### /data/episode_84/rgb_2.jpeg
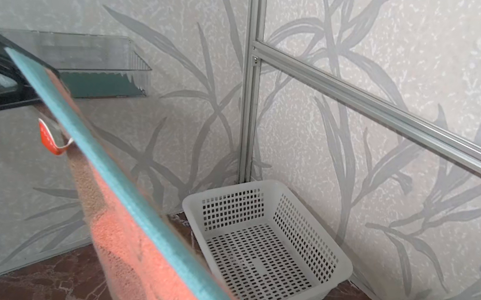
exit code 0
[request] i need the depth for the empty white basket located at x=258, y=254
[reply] about 76.1 cm
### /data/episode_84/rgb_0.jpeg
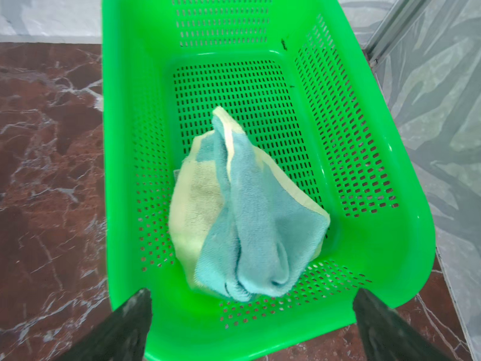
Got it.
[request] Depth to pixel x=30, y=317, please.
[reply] about 21.5 cm
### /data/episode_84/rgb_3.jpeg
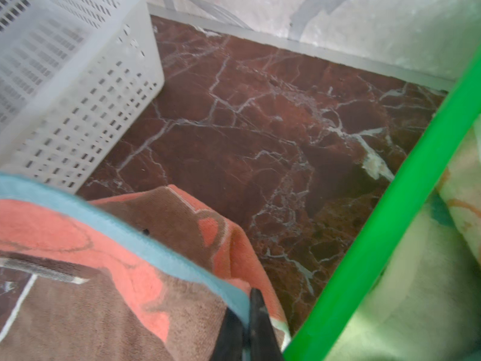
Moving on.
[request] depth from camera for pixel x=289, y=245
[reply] about 18.9 cm
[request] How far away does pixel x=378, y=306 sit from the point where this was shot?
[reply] about 12.7 cm
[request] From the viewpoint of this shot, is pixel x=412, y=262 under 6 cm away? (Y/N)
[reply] N
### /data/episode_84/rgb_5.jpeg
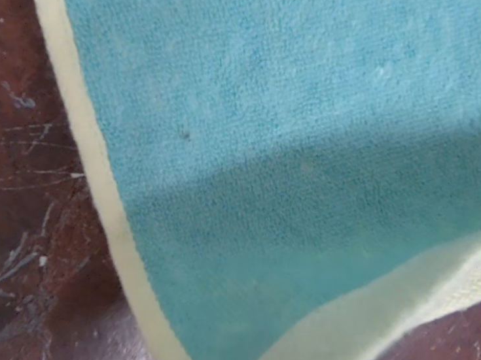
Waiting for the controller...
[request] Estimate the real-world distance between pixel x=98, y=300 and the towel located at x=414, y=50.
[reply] about 12.2 cm
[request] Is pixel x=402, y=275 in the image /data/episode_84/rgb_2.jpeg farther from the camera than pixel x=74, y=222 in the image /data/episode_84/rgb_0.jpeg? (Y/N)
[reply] Y
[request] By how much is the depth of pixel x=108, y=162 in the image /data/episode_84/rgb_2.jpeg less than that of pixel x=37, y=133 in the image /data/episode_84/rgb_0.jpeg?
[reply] 15.1 cm
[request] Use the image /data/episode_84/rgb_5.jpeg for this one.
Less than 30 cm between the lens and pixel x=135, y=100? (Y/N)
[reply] Y
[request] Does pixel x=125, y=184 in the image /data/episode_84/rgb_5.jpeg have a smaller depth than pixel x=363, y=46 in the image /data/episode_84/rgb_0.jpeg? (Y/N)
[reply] Y
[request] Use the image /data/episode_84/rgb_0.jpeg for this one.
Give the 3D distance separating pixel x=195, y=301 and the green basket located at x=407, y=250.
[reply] about 18.8 cm
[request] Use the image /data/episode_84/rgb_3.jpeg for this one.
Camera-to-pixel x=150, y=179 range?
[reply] about 22.7 cm
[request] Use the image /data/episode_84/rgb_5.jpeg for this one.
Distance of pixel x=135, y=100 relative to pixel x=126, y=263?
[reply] about 4.3 cm
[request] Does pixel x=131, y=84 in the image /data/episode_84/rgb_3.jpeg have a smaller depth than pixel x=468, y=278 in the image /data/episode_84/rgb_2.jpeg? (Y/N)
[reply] Y
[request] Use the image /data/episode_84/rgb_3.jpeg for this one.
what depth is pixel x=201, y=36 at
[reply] about 27.5 cm
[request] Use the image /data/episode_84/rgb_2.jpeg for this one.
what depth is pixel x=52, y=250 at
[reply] about 84.1 cm
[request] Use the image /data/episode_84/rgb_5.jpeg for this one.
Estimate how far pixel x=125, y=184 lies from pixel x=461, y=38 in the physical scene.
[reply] about 11.4 cm
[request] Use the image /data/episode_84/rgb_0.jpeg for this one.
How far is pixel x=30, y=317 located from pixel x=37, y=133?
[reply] about 19.9 cm
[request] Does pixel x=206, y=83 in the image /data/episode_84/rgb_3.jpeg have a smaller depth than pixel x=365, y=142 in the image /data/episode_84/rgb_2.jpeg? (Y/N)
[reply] Y
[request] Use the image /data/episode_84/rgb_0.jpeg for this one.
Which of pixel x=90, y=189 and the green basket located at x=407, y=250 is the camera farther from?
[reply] pixel x=90, y=189
